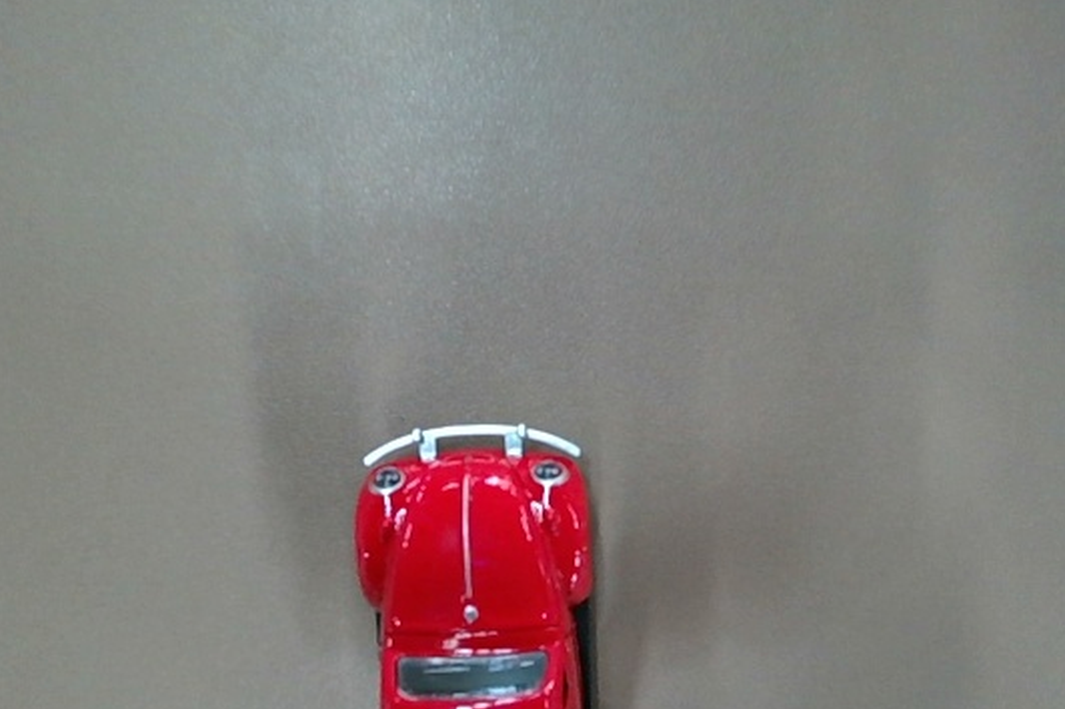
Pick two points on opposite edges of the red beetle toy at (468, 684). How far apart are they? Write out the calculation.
Physical span ≈ 3.6 cm
Opposite edges: (381, 684), (583, 684)
Apparent span = 583 - 381 = 202 px
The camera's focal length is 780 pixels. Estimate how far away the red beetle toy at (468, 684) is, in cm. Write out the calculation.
Distance from the camera = focal length × physical span / apparent span = 780 × 3.6 / 202 = 13.9 cm
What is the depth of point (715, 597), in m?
0.167
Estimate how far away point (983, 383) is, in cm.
16.1
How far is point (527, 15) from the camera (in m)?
0.156
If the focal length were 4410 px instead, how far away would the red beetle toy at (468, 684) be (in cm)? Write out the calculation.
Distance from the camera = focal length × physical span / apparent span = 4410 × 3.6 / 202 = 78.6 cm
